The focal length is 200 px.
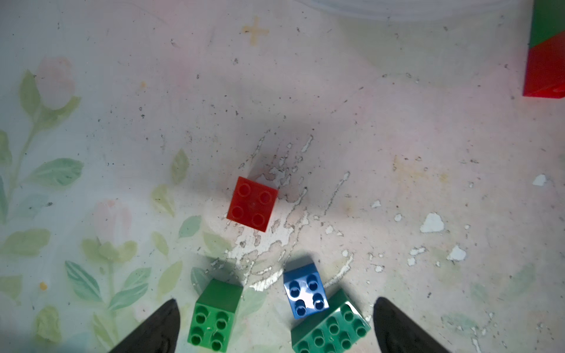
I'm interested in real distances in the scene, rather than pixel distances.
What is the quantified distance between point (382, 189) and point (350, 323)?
0.373ft

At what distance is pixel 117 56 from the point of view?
183 millimetres

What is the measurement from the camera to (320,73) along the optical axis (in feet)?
0.589

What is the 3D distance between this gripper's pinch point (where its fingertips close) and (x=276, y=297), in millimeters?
106

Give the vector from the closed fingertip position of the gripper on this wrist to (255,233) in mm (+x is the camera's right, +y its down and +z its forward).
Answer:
(-20, -11, 93)

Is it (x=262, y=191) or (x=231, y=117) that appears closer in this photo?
(x=262, y=191)

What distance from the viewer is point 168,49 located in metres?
0.182

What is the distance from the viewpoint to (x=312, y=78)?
7.08 inches

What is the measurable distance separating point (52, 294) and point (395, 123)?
36.4 centimetres

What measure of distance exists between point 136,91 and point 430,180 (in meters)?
0.283

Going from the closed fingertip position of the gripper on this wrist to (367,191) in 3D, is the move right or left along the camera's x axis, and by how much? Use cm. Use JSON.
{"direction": "right", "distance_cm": 8.4}

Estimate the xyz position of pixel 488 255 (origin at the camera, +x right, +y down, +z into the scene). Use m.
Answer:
(0.197, 0.057, 0.184)

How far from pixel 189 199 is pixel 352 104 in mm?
172

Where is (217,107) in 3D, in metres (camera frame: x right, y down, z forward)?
(-0.055, -0.071, 0.183)

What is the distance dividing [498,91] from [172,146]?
11.76 inches

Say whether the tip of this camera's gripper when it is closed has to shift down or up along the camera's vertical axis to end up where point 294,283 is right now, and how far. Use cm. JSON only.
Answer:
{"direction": "down", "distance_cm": 2.5}

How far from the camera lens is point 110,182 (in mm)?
189

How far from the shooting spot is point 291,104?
0.595ft

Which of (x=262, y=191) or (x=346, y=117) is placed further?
(x=346, y=117)

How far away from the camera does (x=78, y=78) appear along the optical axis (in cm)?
18.5

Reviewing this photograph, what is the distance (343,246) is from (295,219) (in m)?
0.051

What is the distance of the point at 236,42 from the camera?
0.591 feet

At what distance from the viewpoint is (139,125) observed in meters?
0.186

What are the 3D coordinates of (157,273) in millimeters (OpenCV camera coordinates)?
(-115, 77, 192)
